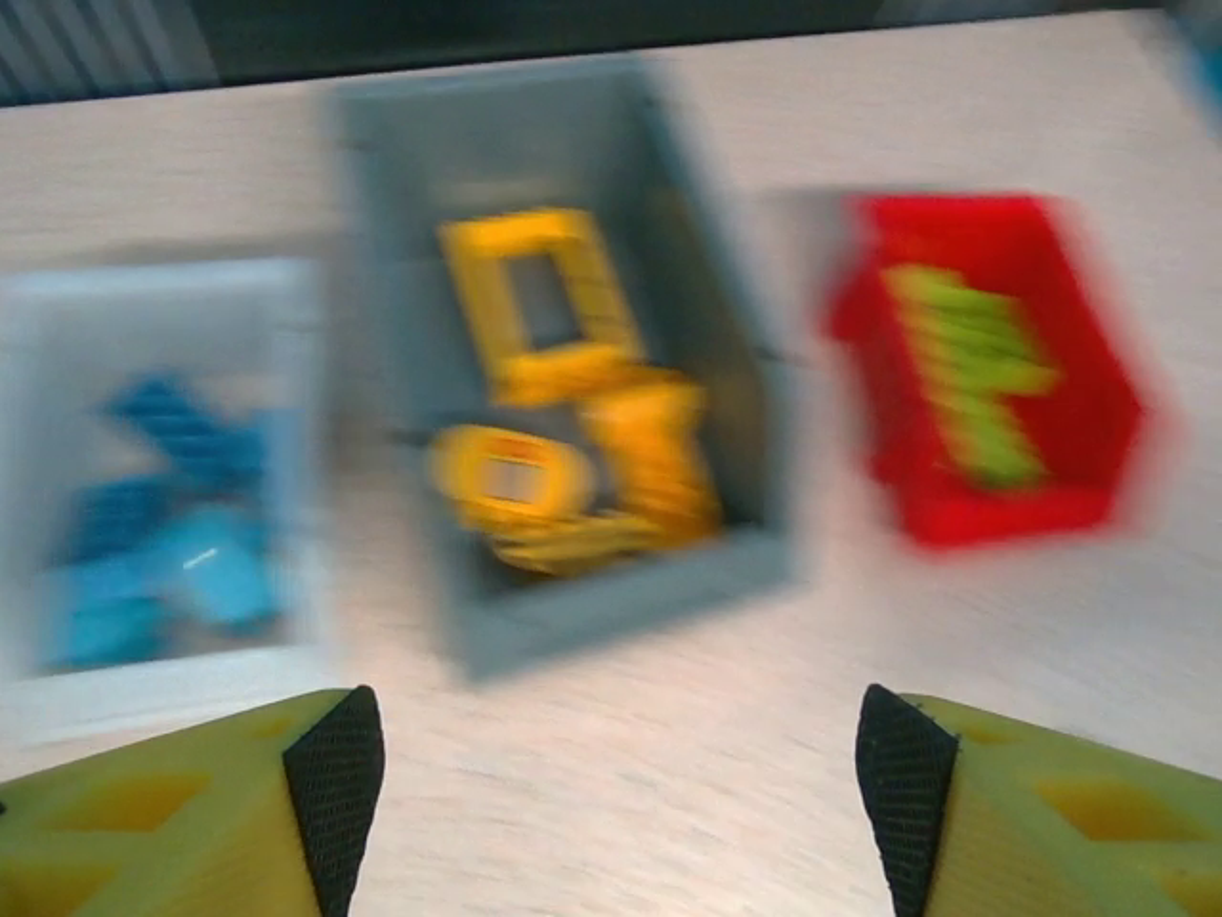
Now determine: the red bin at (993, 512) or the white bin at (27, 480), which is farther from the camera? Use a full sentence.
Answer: Between the red bin at (993, 512) and the white bin at (27, 480), the one lying at greater depth is the red bin.
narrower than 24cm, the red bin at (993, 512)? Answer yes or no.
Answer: yes
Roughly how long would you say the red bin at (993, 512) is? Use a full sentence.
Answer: The object referred to as the red bin at (993, 512) is roughly 18.1cm long.
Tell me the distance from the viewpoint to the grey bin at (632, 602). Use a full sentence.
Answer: Along the camera's viewing axis, the grey bin at (632, 602) is 30.1cm out.
